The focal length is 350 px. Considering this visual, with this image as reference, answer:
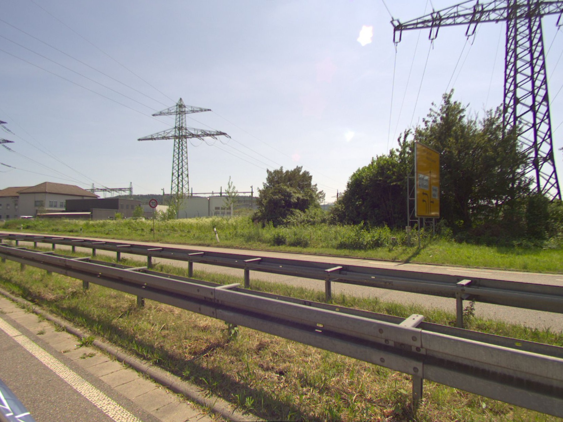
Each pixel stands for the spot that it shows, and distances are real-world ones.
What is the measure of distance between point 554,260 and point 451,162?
28.6ft

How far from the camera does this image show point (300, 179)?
35.4 m

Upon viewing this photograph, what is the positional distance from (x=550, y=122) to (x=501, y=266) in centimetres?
1878

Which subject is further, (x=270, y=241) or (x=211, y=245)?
(x=211, y=245)

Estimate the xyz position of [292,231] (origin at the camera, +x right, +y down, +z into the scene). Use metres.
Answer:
(0.76, 1.35, 23.96)

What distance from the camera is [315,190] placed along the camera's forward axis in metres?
35.6

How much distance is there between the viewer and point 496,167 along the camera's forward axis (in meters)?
22.7

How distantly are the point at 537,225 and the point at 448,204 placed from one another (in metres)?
5.28

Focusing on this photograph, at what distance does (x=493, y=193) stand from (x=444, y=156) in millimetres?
3785

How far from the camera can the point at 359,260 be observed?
15946 mm

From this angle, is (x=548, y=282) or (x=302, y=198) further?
(x=302, y=198)

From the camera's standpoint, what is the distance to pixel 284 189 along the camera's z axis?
30874 mm

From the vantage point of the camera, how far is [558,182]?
25.1 metres

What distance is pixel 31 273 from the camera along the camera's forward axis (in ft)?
27.7

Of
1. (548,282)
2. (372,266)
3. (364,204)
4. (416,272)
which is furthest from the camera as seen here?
(364,204)

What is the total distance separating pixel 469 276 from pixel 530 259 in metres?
5.63

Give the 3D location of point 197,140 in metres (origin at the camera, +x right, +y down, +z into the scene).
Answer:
(-16.02, -13.07, 66.10)

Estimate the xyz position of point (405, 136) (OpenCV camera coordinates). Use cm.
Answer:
(856, -498, 2442)

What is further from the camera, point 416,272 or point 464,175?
point 464,175

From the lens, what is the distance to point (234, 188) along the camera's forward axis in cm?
3751

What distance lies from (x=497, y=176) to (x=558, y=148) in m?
8.52

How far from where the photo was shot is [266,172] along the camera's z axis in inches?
1428

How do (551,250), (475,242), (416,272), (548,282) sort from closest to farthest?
(548,282) < (416,272) < (551,250) < (475,242)
